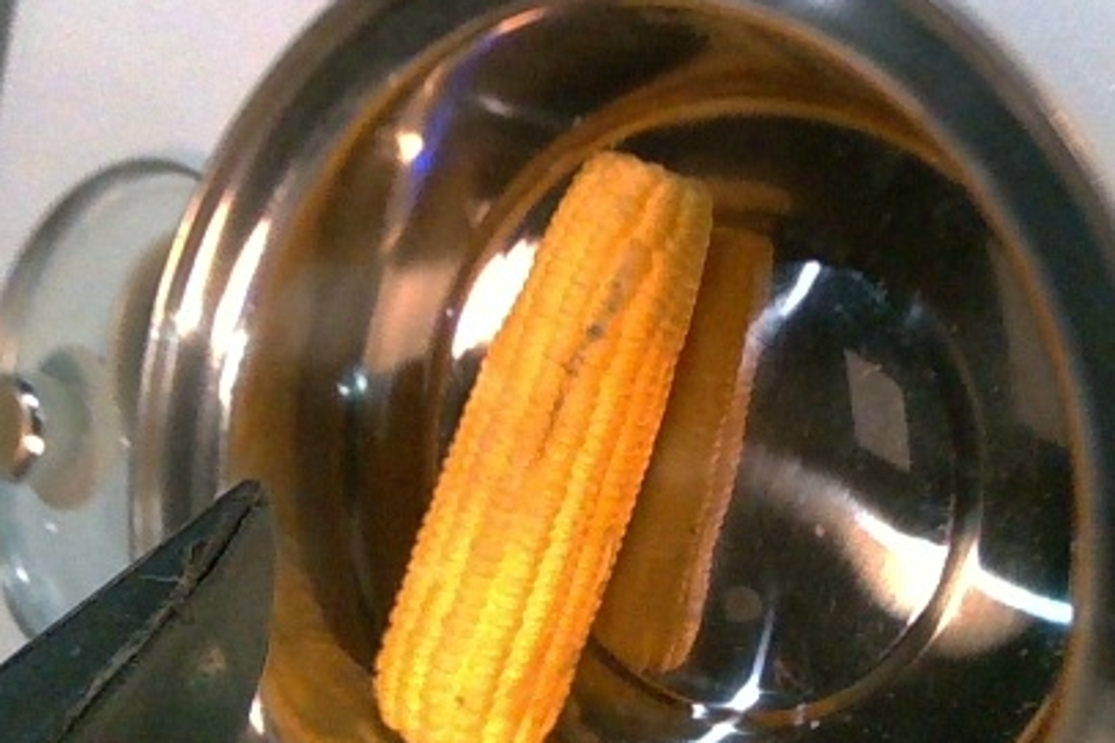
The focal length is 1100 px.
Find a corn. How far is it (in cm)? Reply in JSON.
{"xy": [543, 464], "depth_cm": 26.7}
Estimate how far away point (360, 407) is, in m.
0.312
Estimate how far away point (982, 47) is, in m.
0.175
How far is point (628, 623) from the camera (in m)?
0.309
